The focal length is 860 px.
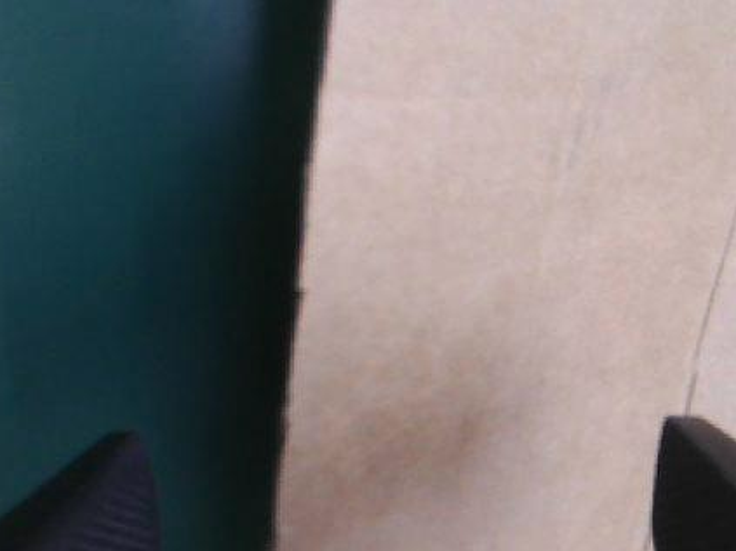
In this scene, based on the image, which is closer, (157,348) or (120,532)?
(120,532)

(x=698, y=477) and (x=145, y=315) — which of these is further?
(x=145, y=315)

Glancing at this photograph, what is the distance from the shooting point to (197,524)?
0.169 meters

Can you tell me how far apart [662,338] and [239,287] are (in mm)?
83

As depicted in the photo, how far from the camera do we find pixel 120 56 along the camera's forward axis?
0.137m

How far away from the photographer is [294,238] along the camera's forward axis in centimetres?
15.2

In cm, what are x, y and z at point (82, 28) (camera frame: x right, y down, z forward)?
(-4.4, -3.8, 13.4)

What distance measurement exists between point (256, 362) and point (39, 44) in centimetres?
6.5

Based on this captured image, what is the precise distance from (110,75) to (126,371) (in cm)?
5.2

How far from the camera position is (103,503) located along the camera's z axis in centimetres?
10.1

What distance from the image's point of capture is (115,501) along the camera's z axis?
0.104 meters

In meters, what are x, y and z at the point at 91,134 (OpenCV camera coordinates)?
(-0.044, -0.023, 0.140)

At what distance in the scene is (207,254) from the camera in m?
0.151

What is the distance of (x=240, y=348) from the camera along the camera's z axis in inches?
6.22

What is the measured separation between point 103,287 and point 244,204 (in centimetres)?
2.8

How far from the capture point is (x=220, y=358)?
0.158 m

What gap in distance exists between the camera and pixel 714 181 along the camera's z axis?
0.526 ft

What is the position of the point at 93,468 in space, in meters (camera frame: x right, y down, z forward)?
(-0.032, 0.023, 0.104)

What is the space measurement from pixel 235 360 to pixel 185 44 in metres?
0.057
